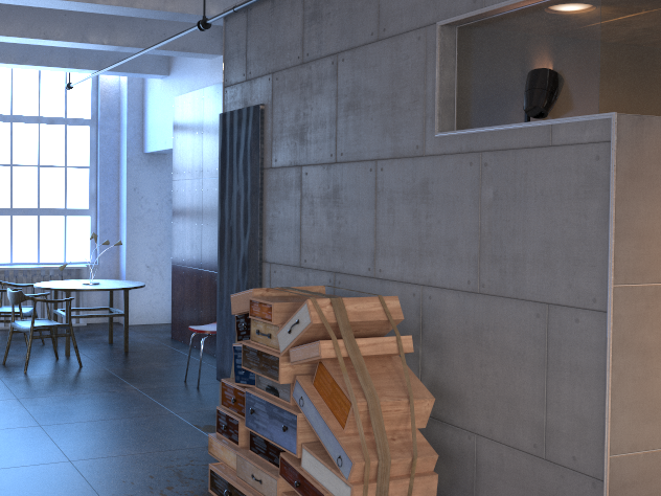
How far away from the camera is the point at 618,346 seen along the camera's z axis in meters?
3.85

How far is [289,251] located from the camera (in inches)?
257

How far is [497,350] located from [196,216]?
7.24 metres

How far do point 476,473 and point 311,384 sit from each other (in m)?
0.92

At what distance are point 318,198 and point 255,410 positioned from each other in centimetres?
158

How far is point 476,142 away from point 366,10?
4.57 feet

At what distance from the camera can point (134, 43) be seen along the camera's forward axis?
10009mm

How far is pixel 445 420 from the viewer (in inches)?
191

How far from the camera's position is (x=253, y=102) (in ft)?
23.2

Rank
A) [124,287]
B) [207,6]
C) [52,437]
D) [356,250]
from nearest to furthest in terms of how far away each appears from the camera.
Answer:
[356,250] → [52,437] → [207,6] → [124,287]

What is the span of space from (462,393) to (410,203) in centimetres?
109

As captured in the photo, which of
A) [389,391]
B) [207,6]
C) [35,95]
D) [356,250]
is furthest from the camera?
[35,95]

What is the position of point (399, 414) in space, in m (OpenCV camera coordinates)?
(0.33, 0.80, 4.49)

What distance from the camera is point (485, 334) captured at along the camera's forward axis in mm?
4548

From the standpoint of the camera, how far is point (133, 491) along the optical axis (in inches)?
222

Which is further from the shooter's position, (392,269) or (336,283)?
(336,283)

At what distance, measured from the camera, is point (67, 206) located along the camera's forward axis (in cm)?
1337

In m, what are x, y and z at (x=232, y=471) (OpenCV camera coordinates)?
(-0.58, 1.33, 5.53)

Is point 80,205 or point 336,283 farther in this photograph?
point 80,205

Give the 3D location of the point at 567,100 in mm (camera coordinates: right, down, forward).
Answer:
(1058, -658, 4181)

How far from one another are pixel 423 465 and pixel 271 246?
2725 mm

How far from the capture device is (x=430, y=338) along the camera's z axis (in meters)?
4.97

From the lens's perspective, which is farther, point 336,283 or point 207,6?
point 207,6
